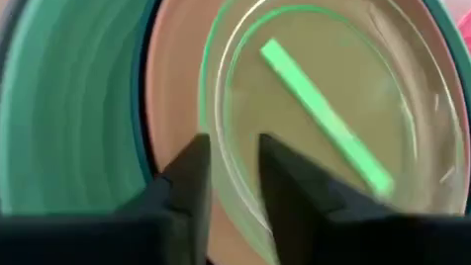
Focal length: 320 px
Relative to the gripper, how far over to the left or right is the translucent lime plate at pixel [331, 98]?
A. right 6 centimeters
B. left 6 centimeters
A.
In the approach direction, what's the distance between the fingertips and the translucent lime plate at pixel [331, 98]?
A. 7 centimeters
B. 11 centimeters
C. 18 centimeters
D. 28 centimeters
A.
